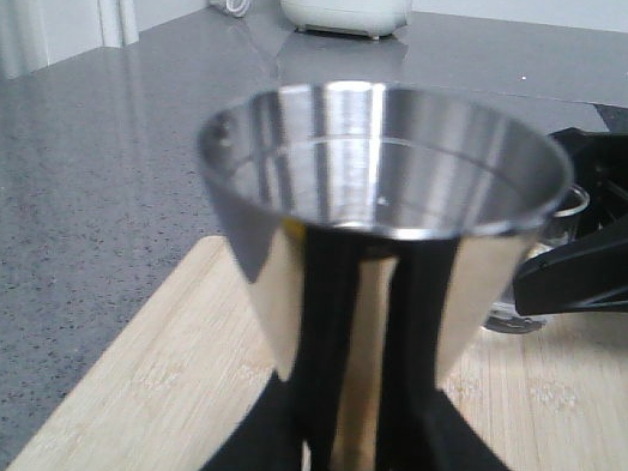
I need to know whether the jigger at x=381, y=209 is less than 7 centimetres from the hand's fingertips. Yes
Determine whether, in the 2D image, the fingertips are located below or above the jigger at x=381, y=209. Below
